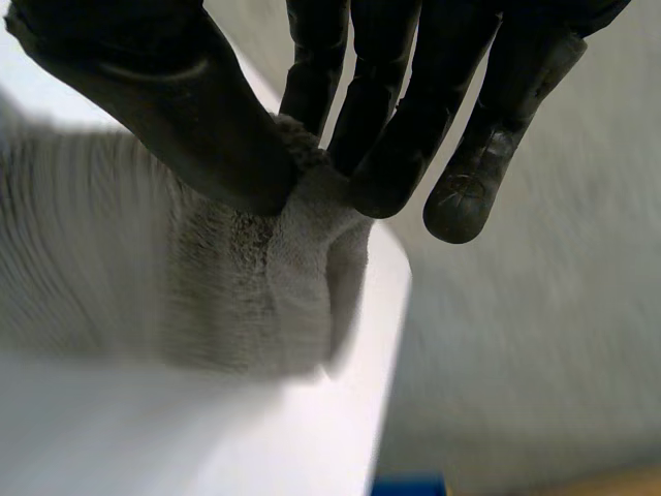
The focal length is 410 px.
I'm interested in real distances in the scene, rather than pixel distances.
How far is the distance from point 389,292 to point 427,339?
0.203 meters

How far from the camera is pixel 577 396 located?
664 millimetres

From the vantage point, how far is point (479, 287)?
64.8 centimetres

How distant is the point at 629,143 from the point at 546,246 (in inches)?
6.54

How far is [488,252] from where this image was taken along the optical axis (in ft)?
2.040

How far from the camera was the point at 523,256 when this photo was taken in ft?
1.993

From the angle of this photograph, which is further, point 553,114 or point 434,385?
point 434,385

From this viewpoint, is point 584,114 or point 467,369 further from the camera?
point 467,369

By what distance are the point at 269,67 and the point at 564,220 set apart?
1.568 feet

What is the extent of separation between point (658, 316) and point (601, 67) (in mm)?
357

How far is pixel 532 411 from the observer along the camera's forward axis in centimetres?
70.3

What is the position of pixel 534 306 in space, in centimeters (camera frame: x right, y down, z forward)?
(32.3, 9.6, 63.0)

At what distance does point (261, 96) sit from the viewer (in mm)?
583

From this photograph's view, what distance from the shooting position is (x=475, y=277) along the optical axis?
644mm

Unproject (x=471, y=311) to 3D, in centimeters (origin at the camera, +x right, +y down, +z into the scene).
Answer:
(23.8, 11.0, 66.8)

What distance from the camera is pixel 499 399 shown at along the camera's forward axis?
0.713 m

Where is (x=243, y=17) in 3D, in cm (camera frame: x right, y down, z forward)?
(-12.0, -32.6, 57.8)

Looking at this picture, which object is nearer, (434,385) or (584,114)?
(584,114)

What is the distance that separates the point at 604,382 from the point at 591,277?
0.619 ft

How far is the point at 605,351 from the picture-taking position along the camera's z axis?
2.031ft

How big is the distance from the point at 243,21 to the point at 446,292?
518 millimetres
